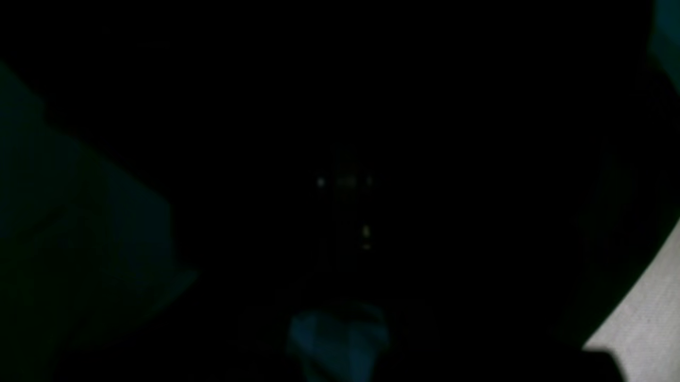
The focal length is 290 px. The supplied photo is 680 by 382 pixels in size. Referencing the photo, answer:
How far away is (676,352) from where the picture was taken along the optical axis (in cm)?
11.5

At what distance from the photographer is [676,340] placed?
115 millimetres

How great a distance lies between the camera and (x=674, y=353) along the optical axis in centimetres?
11.5
